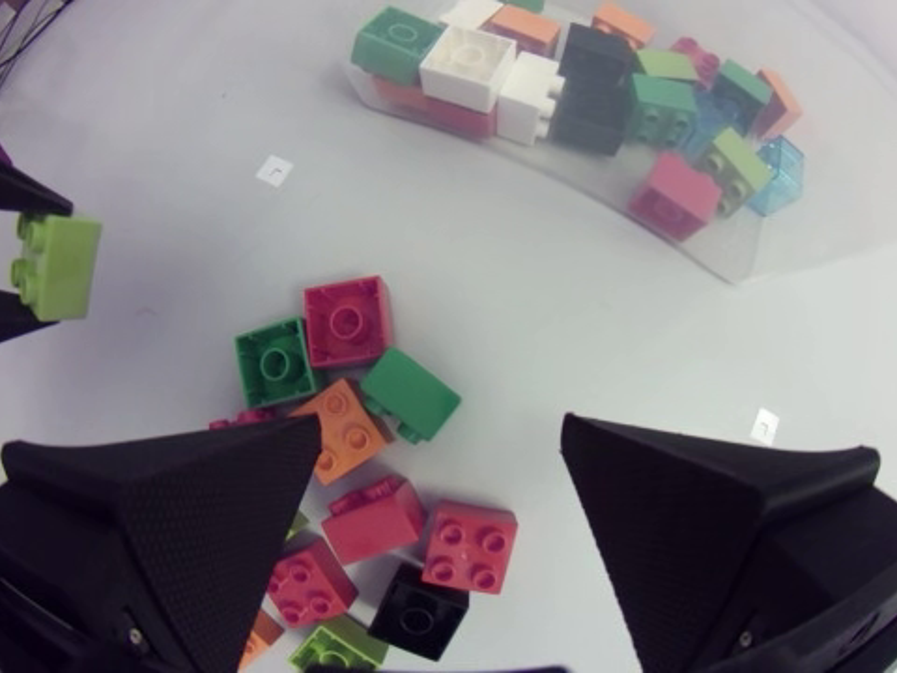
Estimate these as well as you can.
Query: From end to end, how long is one of the bricks? (Unit: cm) A rough figure will do. Return JSON.
Result: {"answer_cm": 3}
Query: how wide would u say one of the bricks is
(Unit: cm) A rough figure will do. Return JSON.
Result: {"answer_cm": 2}
Query: What's the depth to the bricks? (Unit: cm) A rough figure will do. Return JSON.
Result: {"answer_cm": 15}
